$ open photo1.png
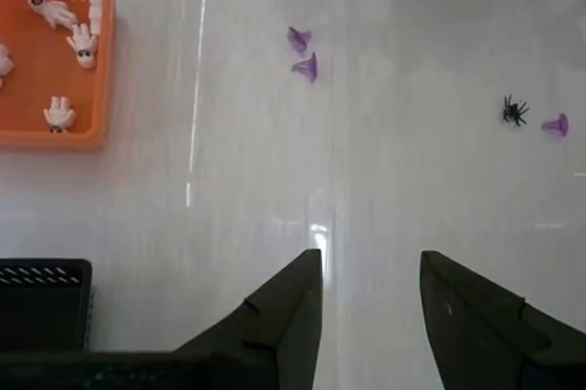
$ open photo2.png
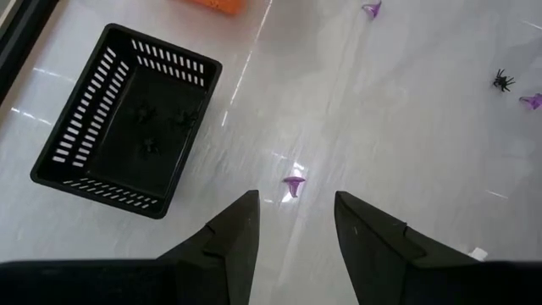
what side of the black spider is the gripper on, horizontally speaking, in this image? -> left
